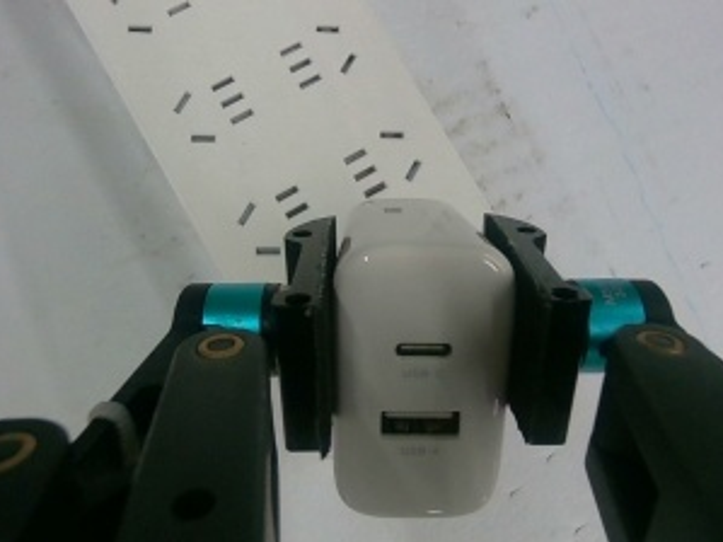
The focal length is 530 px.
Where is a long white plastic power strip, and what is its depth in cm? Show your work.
Location: (291, 129)
Edges: (167, 173), (390, 46)
Size in pixels = √((390 - 167)² + (173 - 46)²) = 257 px
Actual size ≈ 8.4 cm
Depth = focal length × actual size / size in pixels = 530 × 8.4 / 257 = 17.3 cm
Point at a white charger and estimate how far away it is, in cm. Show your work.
Location: (421, 274)
Edges: (339, 356), (509, 356)
Size in pixels = 509 - 339 = 170 px
Actual size ≈ 3.0 cm
Depth = focal length × actual size / size in pixels = 530 × 3.0 / 170 = 9.4 cm
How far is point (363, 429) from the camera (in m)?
0.10
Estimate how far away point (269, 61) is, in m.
0.17
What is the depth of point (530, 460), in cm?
19.4
